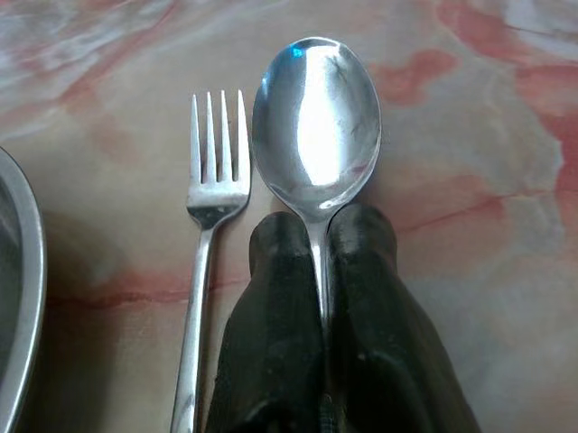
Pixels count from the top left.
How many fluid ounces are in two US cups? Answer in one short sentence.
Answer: Two US cups hold 16 US fluid ounces.
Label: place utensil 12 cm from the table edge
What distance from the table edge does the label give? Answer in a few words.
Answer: 12 cm
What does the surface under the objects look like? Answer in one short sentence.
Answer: It is a smooth, beige surface with a reddish, marble-like pattern.
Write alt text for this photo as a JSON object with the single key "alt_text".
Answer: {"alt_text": "A metal fork beside a shiny metal spoon, with two dark gripper fingers around the spoon's handle."}
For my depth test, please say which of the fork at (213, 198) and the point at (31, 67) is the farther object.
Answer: point at (31, 67)
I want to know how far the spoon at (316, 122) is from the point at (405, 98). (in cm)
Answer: 5.8
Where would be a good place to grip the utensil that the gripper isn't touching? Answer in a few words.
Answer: By the handle, not the tines.
